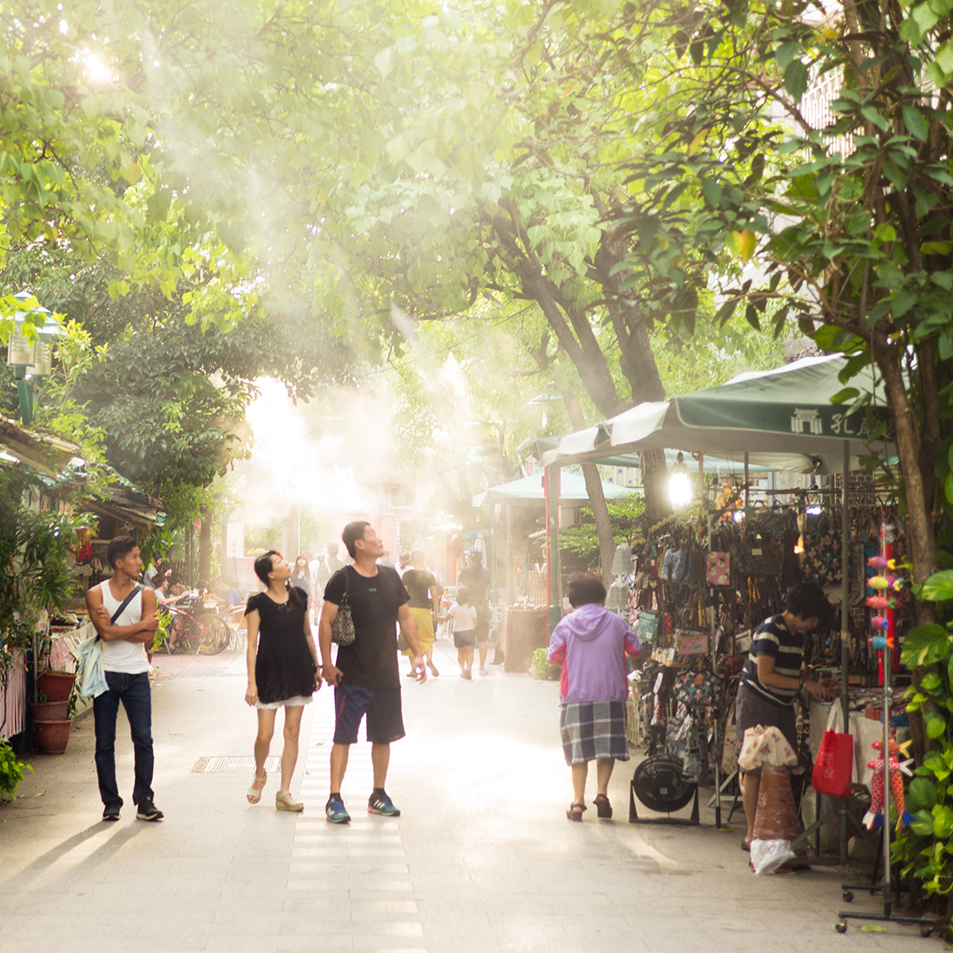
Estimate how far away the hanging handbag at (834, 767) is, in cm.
710.5
